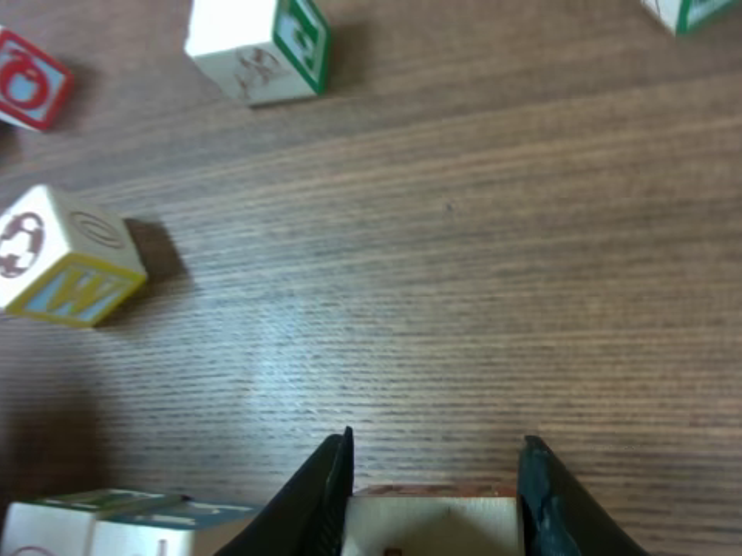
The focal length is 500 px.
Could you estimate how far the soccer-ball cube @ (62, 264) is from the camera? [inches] 5.8 inches.
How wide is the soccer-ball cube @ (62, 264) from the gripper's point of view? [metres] 0.043 metres.
